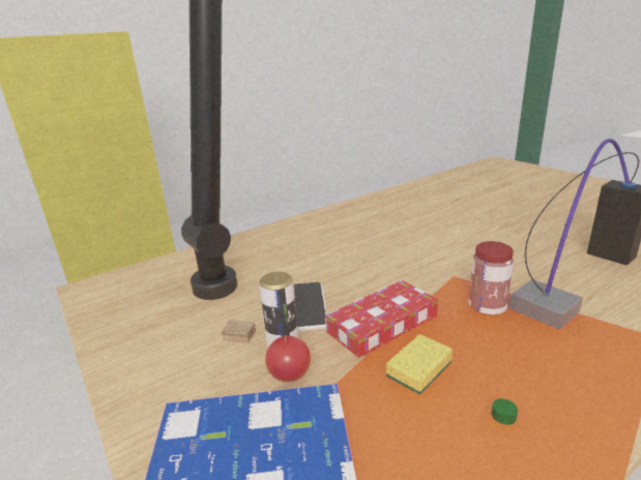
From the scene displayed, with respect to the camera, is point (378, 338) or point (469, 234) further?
point (469, 234)

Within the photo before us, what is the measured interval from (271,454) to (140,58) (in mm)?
2570

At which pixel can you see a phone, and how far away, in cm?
[310,306], 84.8 cm

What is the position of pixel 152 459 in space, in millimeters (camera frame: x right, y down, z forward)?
(-204, 267, 541)

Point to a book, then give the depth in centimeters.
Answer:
(254,443), 55.6 centimeters

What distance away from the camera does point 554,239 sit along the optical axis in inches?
41.98

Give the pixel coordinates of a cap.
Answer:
(504, 411)

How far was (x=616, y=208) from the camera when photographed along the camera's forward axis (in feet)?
3.00

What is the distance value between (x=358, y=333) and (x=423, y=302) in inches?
5.63

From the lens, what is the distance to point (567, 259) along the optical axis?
0.98 meters

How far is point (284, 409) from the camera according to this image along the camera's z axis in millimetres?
604

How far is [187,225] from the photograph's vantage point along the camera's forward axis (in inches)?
34.63

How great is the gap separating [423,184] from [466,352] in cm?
85.7

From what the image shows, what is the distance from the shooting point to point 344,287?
922 millimetres

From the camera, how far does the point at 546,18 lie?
162.1cm

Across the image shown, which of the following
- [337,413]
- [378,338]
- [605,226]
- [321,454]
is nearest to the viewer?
[321,454]

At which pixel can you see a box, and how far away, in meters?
(380, 317), 0.752 meters

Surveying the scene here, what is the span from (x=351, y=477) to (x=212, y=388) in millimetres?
264

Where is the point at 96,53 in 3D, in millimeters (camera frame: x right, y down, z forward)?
(-790, -660, 1580)

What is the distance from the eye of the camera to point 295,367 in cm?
64.7

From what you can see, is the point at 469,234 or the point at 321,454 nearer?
the point at 321,454
